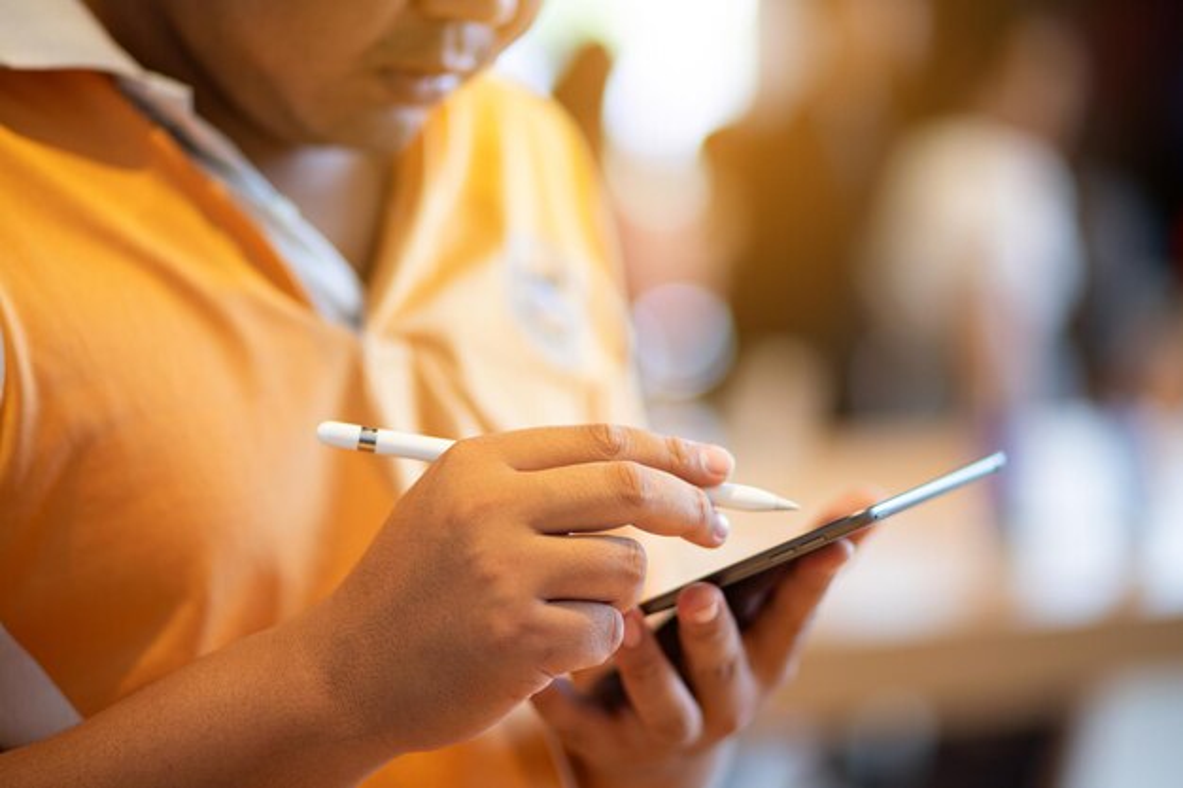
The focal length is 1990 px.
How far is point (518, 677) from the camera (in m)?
0.625
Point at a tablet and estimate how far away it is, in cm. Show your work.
Pixel: (773, 562)
Edge pixels: (592, 686), (1000, 452)
Size in pixels = sqrt((1000 - 592)**2 + (686 - 452)**2) = 470 px
True size ~ 17.1 cm
Depth = focal length * true size / size in pixels = 1990 * 17.1 / 470 = 72.4 cm
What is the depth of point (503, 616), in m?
0.619
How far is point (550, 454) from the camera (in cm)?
64.1
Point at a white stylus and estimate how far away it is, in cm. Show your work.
Pixel: (441, 445)
Edge pixels: (316, 429), (796, 505)
Size in pixels = sqrt((796 - 316)**2 + (505 - 429)**2) = 486 px
True size ~ 16.4 cm
Depth = focal length * true size / size in pixels = 1990 * 16.4 / 486 = 67.2 cm
